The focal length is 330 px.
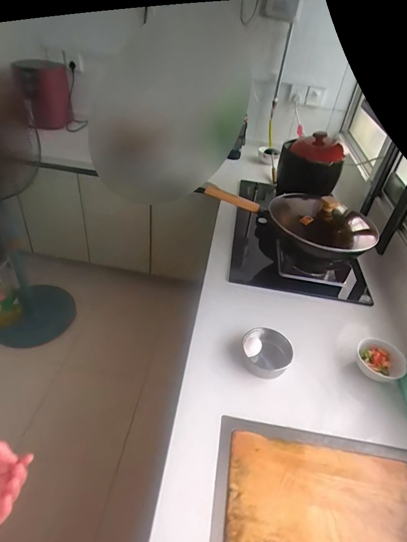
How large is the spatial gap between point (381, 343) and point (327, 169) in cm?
68.4

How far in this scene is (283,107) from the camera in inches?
71.24

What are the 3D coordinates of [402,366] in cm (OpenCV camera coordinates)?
(46.8, 22.4, 78.4)

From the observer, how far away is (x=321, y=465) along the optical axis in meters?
0.622

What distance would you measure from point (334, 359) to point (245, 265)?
1.306 metres

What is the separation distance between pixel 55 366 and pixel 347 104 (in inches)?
81.82

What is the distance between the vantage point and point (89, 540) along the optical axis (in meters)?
1.183

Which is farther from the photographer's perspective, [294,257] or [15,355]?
[15,355]

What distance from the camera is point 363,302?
101.9cm

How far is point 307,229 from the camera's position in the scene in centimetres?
104.0

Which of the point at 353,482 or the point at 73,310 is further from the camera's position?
the point at 73,310

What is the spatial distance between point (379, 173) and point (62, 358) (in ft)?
5.676

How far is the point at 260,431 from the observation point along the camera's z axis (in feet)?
2.196

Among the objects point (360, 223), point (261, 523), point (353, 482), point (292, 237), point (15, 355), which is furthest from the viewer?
point (15, 355)

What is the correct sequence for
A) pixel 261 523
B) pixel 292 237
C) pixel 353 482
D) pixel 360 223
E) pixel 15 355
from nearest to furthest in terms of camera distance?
pixel 261 523
pixel 353 482
pixel 292 237
pixel 360 223
pixel 15 355

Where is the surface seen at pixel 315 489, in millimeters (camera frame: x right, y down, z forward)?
(198, 387, 591)

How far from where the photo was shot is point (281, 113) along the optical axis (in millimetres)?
1823

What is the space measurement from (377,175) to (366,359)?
82.1cm

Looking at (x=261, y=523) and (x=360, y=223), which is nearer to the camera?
(x=261, y=523)

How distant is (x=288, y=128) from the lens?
1.869 m

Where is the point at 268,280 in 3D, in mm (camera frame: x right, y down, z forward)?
(239, 34, 1225)

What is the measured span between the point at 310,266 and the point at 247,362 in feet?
1.429

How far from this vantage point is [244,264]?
83.65 inches
